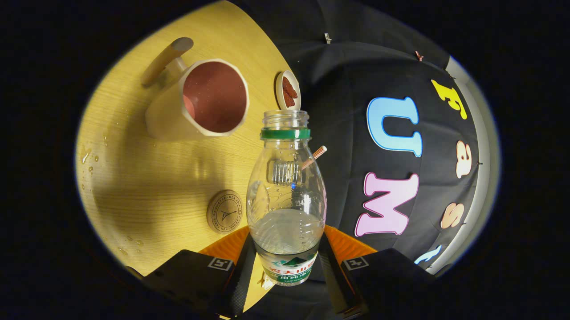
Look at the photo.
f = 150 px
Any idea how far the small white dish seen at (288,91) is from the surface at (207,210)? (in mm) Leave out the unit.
500
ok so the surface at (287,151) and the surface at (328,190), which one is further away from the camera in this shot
surface at (328,190)
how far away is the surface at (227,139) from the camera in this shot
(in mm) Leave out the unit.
248
